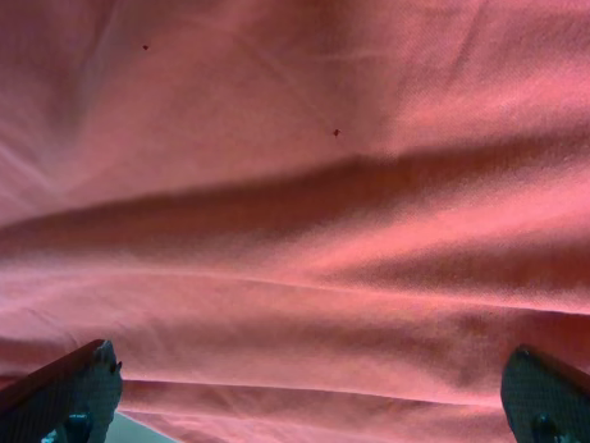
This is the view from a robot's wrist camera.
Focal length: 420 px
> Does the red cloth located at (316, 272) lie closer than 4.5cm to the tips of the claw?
nope
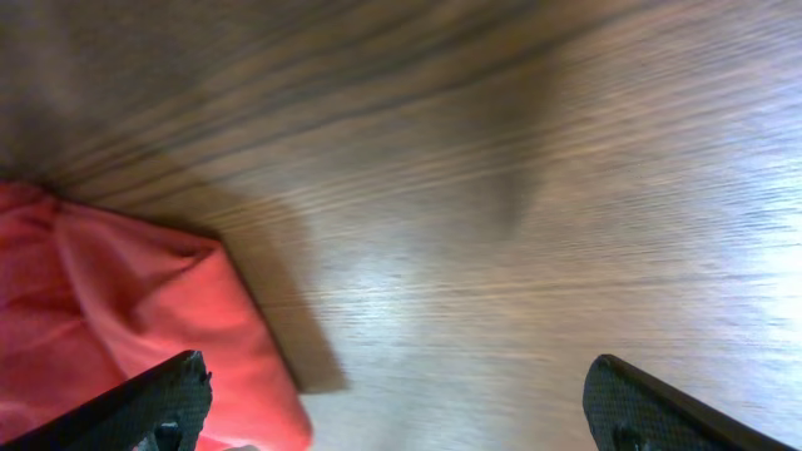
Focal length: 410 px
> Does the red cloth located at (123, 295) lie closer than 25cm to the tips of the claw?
yep
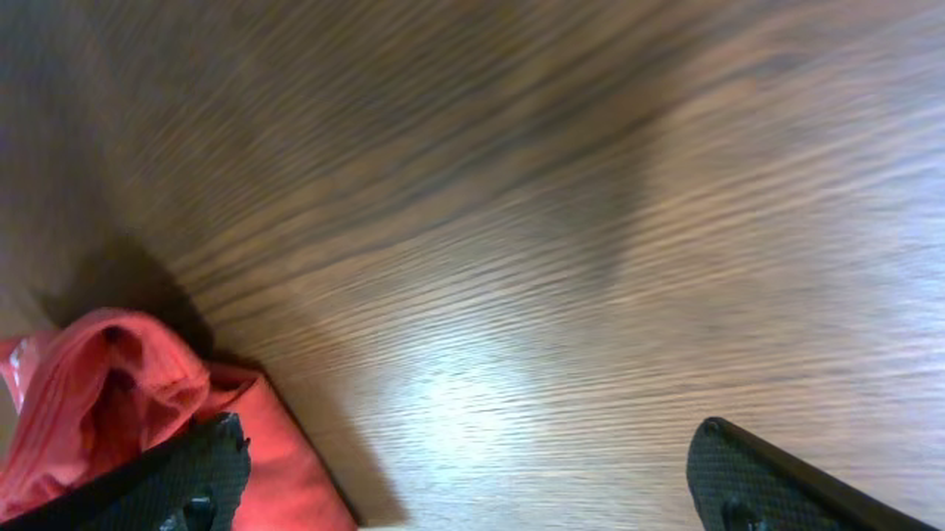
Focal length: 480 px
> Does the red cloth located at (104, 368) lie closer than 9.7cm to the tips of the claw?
nope
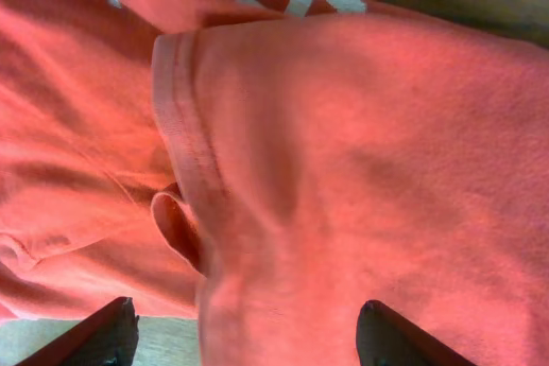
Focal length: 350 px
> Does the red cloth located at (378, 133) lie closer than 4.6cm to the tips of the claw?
nope
